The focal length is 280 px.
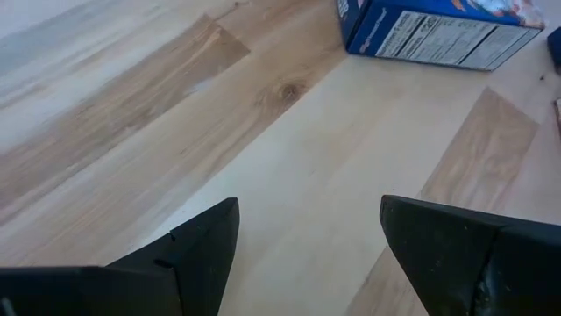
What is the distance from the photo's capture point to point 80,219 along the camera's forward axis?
4.76 inches

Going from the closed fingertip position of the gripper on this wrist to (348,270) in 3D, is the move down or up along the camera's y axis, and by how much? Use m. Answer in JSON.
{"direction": "down", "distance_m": 0.034}

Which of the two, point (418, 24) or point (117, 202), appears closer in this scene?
point (117, 202)

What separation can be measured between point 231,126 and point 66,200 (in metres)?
0.082

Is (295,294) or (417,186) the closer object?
(295,294)

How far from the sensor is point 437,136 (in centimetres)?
18.2

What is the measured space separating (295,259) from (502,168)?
14.7 centimetres

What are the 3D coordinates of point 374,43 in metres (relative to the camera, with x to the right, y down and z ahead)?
(0.060, -0.077, 0.186)

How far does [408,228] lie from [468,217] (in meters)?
0.018

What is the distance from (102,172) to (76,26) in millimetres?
94

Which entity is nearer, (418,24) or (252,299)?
(252,299)

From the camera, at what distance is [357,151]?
6.49 inches

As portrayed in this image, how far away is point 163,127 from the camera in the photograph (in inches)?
5.75

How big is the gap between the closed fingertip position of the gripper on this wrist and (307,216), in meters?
0.035

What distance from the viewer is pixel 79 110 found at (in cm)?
14.1

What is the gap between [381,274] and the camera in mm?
139

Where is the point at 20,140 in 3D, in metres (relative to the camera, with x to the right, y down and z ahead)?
(-0.121, -0.010, 0.129)

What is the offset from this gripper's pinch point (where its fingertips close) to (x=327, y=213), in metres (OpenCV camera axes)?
(0.013, 0.008, 0.036)

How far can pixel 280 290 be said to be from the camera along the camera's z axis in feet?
0.415

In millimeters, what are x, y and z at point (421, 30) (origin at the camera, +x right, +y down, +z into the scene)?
(86, -81, 175)

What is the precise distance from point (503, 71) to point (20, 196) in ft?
1.037

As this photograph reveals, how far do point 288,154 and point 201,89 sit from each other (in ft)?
0.201

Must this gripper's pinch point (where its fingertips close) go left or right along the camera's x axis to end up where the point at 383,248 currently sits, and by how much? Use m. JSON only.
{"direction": "right", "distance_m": 0.041}

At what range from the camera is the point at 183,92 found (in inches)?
6.18

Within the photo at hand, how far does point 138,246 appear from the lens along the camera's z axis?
0.121m
